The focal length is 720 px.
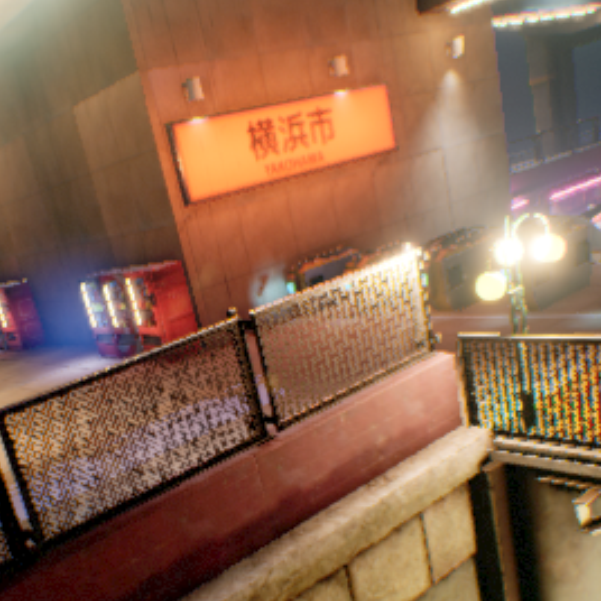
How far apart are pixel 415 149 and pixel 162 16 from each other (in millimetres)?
8135

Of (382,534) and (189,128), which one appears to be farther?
(189,128)

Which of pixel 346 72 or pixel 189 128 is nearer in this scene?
pixel 189 128

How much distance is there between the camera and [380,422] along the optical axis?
7.62m

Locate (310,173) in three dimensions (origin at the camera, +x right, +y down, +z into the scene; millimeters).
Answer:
(110, -2837, 17810)

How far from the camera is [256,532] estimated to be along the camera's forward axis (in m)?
6.44

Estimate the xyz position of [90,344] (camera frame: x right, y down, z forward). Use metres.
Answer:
(-6.03, 1.28, 19.94)

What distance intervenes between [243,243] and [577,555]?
10251 millimetres

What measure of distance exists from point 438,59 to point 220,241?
901cm

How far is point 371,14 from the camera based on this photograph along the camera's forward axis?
19.6 meters

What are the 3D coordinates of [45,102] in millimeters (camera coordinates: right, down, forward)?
(-6307, -4750, 17877)

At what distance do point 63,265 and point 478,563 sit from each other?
1483 centimetres

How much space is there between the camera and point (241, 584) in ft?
19.3

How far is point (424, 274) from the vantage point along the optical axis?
47.2 feet

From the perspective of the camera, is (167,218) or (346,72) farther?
(346,72)

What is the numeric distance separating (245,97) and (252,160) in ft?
4.52

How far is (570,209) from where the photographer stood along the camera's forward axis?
3480 centimetres

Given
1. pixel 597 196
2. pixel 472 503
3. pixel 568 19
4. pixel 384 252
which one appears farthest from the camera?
pixel 568 19

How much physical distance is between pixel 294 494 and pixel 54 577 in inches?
98.9

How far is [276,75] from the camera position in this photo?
17402 millimetres

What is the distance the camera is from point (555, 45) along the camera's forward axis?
51956mm

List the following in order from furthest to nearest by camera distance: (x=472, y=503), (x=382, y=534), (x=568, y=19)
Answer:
(x=568, y=19)
(x=472, y=503)
(x=382, y=534)

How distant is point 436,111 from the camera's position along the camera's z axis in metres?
21.4
